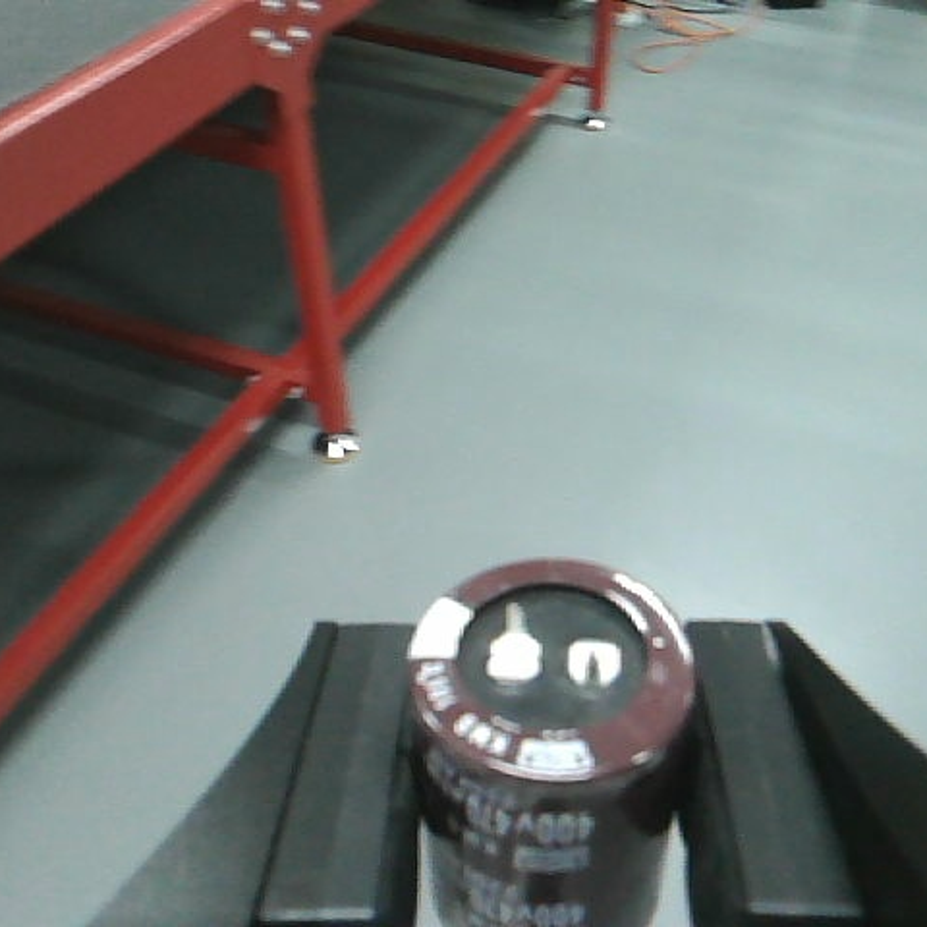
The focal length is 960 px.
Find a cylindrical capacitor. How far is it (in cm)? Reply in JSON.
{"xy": [551, 667], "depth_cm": 11.0}
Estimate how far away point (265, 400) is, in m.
1.559
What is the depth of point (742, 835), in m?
0.095
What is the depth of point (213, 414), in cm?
174.0
